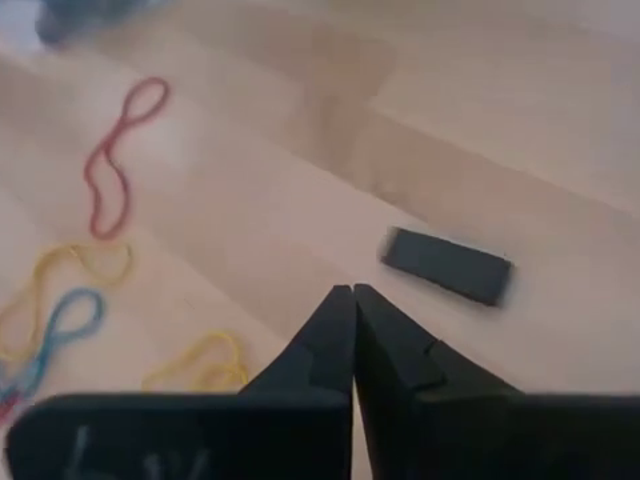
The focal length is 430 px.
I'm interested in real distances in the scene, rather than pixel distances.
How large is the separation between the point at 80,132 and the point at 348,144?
9.16 inches

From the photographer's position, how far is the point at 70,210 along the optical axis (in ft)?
1.043

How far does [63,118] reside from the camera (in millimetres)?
363

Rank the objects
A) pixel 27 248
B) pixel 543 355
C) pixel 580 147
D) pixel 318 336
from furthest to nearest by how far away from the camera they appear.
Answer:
1. pixel 27 248
2. pixel 580 147
3. pixel 543 355
4. pixel 318 336

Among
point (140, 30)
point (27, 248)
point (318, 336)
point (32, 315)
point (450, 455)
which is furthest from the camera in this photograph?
point (140, 30)

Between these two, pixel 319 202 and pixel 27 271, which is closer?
pixel 319 202

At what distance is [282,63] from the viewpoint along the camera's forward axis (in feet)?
1.004

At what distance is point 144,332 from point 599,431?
26.0 centimetres

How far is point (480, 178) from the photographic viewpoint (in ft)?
0.752

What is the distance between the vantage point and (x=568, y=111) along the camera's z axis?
8.97 inches

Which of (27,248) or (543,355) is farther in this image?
(27,248)

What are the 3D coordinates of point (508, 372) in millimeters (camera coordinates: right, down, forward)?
(83, 59, 192)

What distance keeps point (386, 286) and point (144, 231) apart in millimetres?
167

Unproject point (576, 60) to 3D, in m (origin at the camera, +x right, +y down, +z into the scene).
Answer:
(0.140, -0.098, 0.237)

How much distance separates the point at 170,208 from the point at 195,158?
4.0 centimetres

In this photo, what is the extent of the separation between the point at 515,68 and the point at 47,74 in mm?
401

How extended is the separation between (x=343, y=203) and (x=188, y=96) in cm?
16.1

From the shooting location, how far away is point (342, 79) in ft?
0.928

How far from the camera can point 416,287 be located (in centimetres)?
21.8

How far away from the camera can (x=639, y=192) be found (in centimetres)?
20.3

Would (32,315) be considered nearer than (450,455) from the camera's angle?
No

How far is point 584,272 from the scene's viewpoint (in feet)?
0.647

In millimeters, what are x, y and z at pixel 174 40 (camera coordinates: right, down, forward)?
(-122, -166, 354)
